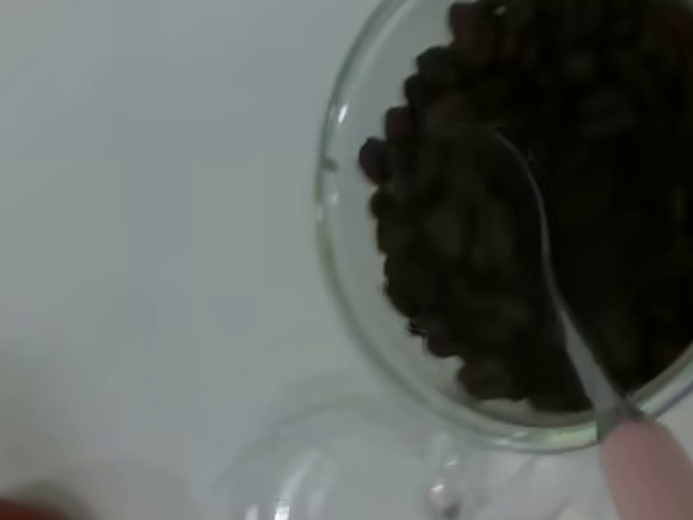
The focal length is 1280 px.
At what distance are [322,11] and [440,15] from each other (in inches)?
4.62

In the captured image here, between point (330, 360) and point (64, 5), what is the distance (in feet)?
0.53

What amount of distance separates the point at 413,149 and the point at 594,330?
0.154 feet

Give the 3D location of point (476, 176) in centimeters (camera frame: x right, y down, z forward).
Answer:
(2.2, -1.4, 22.5)

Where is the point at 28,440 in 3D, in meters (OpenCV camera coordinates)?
(-0.109, 0.062, 0.434)

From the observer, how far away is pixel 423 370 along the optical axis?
0.772ft

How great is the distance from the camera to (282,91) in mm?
358

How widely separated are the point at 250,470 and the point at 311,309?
0.05 m

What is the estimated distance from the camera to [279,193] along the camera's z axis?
35.9 cm

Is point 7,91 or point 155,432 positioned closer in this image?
point 155,432

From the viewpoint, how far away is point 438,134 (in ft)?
0.76

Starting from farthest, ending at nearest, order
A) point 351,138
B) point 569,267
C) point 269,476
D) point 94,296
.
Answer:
1. point 94,296
2. point 269,476
3. point 351,138
4. point 569,267

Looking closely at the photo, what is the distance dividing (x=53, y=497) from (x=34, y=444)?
0.066ft

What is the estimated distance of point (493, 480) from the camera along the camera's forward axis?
313 mm

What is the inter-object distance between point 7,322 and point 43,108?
0.08 metres

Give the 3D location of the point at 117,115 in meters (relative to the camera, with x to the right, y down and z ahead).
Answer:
(-0.073, -0.046, 0.405)

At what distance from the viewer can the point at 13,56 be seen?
441 mm

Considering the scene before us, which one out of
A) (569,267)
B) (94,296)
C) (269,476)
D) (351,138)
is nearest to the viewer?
(569,267)

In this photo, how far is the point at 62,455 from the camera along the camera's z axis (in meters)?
0.42

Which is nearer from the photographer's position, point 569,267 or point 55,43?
point 569,267

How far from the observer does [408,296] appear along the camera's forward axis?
9.28 inches

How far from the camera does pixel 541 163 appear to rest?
0.22m

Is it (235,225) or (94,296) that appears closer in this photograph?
(235,225)
